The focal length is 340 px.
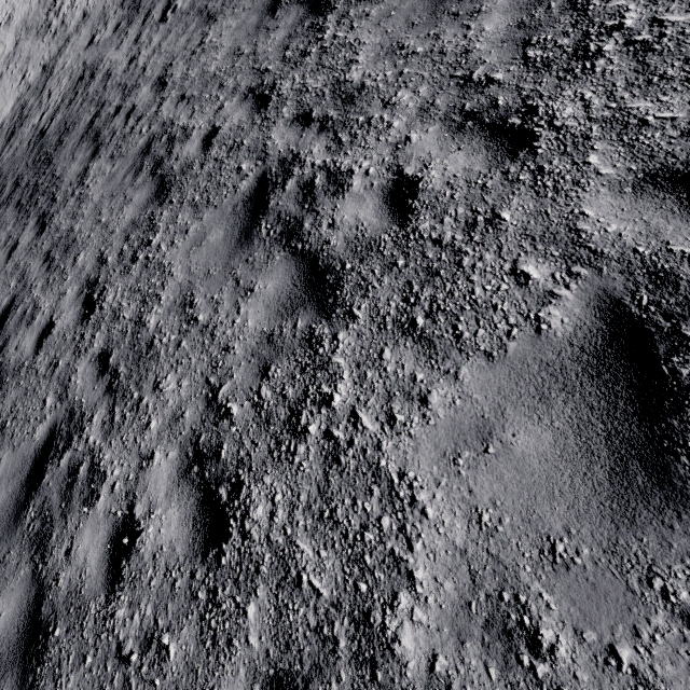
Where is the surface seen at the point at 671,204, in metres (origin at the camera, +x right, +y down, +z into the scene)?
(2.14, -0.92, 2.26)

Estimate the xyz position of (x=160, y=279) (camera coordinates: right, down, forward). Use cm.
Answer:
(-247, -87, 460)

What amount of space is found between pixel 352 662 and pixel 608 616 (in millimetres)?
1383

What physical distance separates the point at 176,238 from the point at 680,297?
17.5ft

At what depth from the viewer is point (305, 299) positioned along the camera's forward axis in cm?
332

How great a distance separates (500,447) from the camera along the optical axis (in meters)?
2.12

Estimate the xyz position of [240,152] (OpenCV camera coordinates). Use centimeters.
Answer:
(-152, -280, 503)

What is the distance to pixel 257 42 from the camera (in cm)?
643

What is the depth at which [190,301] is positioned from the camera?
4113 millimetres

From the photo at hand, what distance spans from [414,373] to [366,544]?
1.19 meters

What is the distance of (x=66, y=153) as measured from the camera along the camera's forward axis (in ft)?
29.3

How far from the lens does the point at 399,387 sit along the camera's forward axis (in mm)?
2559

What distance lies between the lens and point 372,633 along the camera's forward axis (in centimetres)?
202

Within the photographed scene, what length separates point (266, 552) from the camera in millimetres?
2484

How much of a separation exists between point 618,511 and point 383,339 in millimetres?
1744

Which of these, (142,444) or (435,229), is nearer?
(435,229)

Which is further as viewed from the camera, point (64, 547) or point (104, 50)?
point (104, 50)

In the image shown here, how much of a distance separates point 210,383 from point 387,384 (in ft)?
6.05

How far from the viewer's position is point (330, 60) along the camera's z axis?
497 cm

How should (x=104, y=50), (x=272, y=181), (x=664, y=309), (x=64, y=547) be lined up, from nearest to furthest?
(x=664, y=309), (x=64, y=547), (x=272, y=181), (x=104, y=50)

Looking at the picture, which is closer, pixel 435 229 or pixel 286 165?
pixel 435 229

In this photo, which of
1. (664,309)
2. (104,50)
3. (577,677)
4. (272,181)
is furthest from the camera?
(104,50)

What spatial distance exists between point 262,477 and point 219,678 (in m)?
1.26
